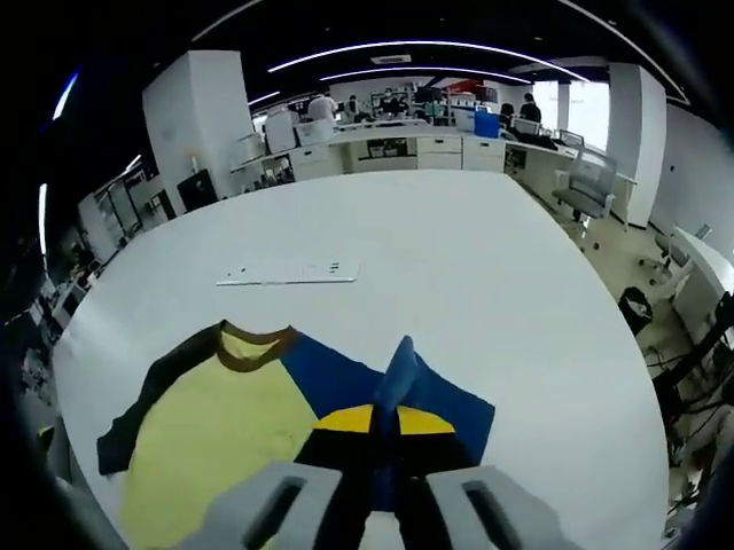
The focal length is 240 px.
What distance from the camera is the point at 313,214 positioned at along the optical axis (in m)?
0.559

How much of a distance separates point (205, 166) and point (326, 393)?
2750 mm

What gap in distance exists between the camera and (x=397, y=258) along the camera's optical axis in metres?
0.393

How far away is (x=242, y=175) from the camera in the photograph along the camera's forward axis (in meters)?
2.245

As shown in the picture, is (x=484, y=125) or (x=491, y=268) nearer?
(x=491, y=268)

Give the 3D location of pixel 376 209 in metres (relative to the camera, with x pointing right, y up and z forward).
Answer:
(-0.005, 0.195, 0.538)

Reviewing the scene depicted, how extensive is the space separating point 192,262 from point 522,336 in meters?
0.720

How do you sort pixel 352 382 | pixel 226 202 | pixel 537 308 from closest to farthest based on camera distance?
1. pixel 352 382
2. pixel 537 308
3. pixel 226 202

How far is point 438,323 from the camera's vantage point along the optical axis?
29.3 cm

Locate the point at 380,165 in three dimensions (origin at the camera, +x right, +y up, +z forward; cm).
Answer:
(2.3, 207.6, 354.8)

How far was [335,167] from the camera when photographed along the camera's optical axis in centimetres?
202.0

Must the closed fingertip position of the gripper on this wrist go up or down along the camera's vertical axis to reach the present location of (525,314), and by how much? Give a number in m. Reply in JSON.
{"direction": "up", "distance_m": 0.026}

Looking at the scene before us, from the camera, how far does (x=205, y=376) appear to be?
24.8cm

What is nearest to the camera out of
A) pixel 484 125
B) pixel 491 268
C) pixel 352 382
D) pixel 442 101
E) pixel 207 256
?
pixel 352 382

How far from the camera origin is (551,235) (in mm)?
411

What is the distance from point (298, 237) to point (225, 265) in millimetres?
179

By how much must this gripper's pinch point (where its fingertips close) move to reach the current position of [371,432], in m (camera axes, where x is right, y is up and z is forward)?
(-0.014, 0.002, -0.047)

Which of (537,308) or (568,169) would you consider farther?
(568,169)

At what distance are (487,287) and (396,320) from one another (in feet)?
0.477

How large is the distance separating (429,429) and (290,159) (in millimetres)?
2353

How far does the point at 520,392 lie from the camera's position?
21.2 cm

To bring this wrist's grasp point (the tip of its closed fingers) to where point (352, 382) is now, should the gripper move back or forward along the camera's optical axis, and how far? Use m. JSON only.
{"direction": "forward", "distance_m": 0.113}

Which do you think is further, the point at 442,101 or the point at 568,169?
the point at 442,101

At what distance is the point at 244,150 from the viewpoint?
1889 millimetres

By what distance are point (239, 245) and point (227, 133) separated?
101.24 inches

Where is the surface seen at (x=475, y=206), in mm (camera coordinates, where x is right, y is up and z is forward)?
(227, 203, 512)

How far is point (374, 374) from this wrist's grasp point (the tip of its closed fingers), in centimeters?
12.5
